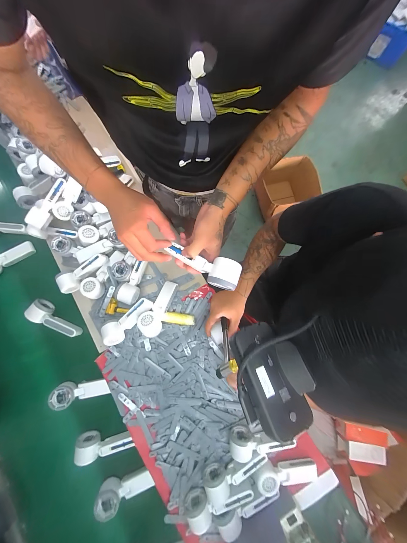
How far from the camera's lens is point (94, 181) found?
1.115 ft

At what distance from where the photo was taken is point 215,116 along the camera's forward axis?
0.261 metres

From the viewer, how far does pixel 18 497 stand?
0.535 metres

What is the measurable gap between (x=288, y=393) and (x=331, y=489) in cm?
60.4

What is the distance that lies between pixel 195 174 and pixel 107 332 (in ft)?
1.544

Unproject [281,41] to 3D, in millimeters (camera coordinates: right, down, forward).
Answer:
(72, -213, 183)

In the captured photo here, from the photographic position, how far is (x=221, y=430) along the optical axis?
21.23 inches

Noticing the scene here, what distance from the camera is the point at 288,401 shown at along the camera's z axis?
18.9 centimetres

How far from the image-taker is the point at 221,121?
276 mm

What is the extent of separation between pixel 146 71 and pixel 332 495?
3.166 ft

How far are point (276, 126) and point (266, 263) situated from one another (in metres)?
0.325

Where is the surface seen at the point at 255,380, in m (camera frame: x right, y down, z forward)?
(0.050, 0.106, 0.192)

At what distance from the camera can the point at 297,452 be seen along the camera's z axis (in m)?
0.533

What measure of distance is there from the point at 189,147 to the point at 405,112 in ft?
8.797

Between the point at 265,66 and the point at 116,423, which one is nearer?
the point at 265,66

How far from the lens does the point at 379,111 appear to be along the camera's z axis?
174.4cm

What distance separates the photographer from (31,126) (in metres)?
0.308

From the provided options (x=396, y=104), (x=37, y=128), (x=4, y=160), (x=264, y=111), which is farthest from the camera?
(x=396, y=104)

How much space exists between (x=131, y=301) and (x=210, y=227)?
348mm

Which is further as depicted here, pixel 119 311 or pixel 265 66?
pixel 119 311

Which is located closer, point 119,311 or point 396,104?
point 119,311

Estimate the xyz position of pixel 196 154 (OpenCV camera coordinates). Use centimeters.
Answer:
(-1.2, -19.4, 32.6)

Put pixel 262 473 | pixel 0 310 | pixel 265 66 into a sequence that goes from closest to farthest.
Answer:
pixel 265 66
pixel 262 473
pixel 0 310
